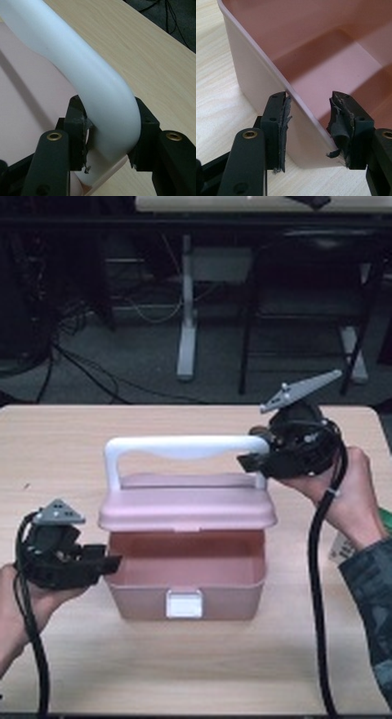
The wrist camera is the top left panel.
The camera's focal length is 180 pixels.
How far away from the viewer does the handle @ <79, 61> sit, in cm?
8cm.

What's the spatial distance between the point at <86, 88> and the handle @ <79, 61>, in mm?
Close to 12mm.

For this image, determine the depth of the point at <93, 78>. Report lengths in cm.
About 8cm.

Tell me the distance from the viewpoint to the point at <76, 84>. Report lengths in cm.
About 8cm from the camera.

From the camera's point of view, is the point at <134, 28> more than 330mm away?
yes

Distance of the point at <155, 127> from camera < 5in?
yes

